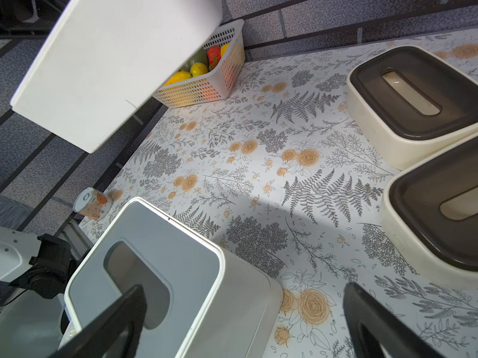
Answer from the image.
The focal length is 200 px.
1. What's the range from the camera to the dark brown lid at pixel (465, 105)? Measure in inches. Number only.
9.7
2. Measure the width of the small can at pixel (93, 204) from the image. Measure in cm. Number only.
9.0
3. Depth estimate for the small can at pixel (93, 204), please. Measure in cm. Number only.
55.7
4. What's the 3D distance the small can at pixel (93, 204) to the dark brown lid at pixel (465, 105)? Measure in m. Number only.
0.771
